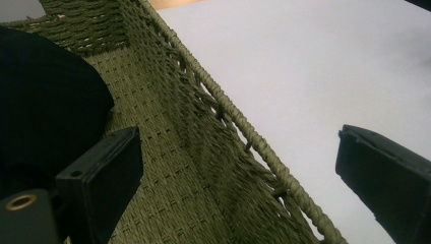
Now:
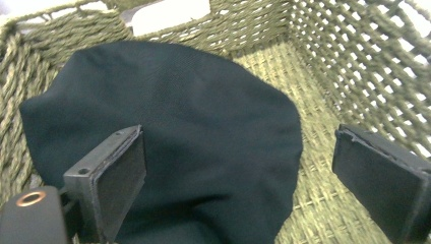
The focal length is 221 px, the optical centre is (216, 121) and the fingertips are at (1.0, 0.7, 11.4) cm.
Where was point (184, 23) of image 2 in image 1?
[21, 21]
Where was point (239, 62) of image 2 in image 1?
[86, 60]
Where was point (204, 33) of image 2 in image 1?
[44, 31]
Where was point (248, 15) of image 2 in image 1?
[85, 21]
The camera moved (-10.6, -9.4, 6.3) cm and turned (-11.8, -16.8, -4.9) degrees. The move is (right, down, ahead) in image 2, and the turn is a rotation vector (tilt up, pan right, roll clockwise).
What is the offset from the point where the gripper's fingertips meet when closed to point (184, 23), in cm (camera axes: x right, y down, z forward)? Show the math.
Match in image 1: (21, 21)
Lens distortion: small
Without the rotation = (21, 21) rotated by (11.8, 16.8, 4.9) degrees = (110, -28)
Disparity in x = 110 − 184 = -74 px
Pixels from centre = 110 − 216 = -106 px
Depth = (focal length × move right − pixels from centre × move ahead) / disparity = (221 × (-10.6) − (-106) × 6.3) / (-74) = (-2342.6 − (-667.8)) / (-74) = -1674.8 / (-74) = 22.6 cm
Right of the camera = (x − centre x) × depth / focal length = (184 − 216) × 22.6 / 221 = -3.3 cm
Down from the camera = (y − centre y) × depth / focal length = (23 − 121) × 22.6 / 221 = -10.0 cm
Offset = (right, down, depth) − fingertips = (-3.3, -10.0, 22.6) − (1.0, 0.7, 11.4) = (-4.3, -10.7, 11.2) cm
If I closed now, would that point be between the fingertips? no
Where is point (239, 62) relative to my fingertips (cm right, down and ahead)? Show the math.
Match in image 1: (86, 60)
Lens distortion: small
Without the rotation = (86, 60) rotated by (11.8, 16.8, 4.9) degrees = (163, 10)
Disparity in x = 163 − 239 = -76 px
Pixels from centre = 163 − 216 = -53 px
Depth = (focal length × move right − pixels from centre × move ahead) / disparity = (221 × (-10.6) − (-53) × 6.3) / (-76) = (-2342.6 − (-333.9)) / (-76) = -2008.7 / (-76) = 26.4 cm
Right of the camera = (x − centre x) × depth / focal length = (239 − 216) × 26.4 / 221 = 2.7 cm
Down from the camera = (y − centre y) × depth / focal length = (62 − 121) × 26.4 / 221 = -7.0 cm
Offset = (right, down, depth) − fingertips = (2.7, -7.0, 26.4) − (1.0, 0.7, 11.4) = (1.7, -7.7, 15.0) cm
If I closed now, would that point be between the fingertips? no
